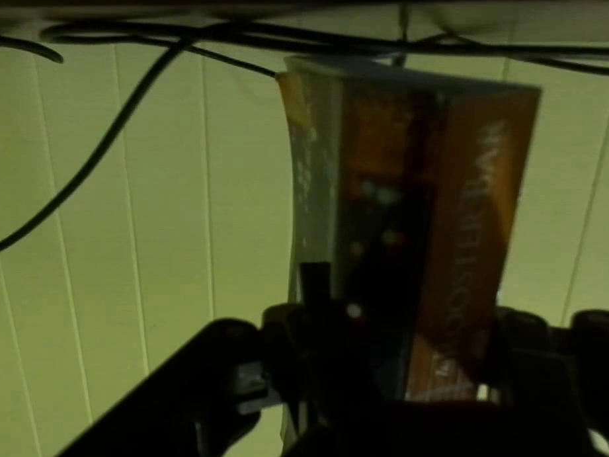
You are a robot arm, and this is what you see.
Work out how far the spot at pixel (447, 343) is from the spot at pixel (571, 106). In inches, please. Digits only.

13.1

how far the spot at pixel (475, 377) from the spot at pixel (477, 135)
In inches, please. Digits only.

2.6

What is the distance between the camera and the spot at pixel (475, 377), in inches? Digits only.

5.2

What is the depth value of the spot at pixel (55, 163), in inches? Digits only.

18.4

